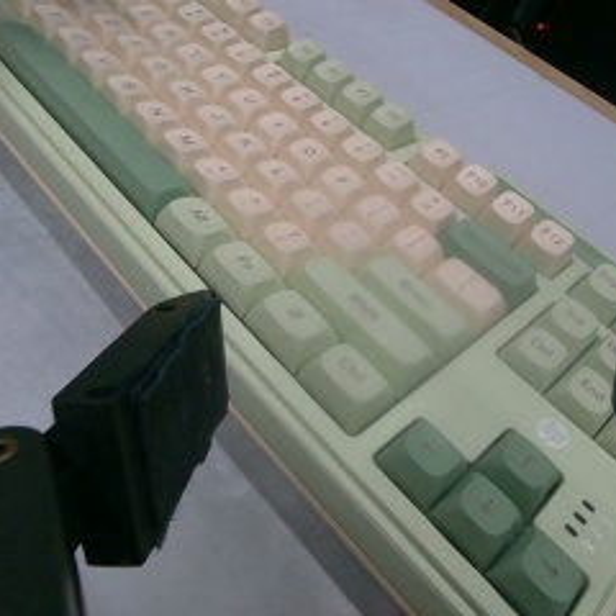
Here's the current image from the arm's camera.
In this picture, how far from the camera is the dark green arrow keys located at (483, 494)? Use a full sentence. The dark green arrow keys located at (483, 494) has a depth from the camera of 5.4 inches.
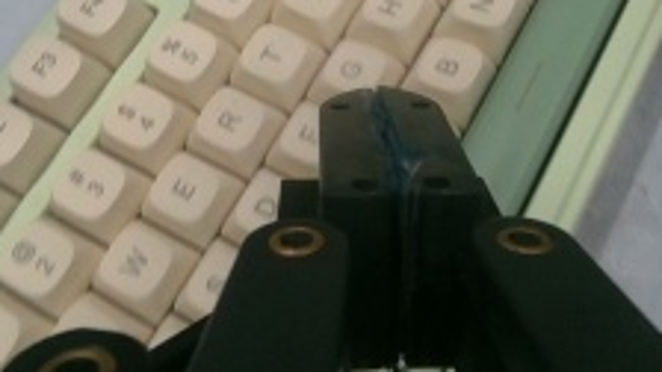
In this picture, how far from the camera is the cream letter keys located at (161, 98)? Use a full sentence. The cream letter keys located at (161, 98) has a depth from the camera of 5.8 inches.
